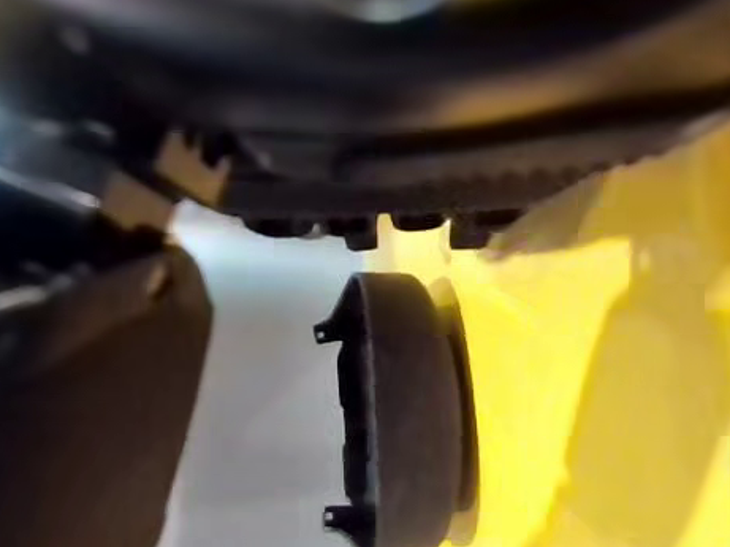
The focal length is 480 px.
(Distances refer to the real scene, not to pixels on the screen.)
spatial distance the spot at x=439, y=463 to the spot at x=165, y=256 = 16.1 cm.
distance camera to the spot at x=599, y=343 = 12.0 cm.
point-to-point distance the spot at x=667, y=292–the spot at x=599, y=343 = 2.1 cm.
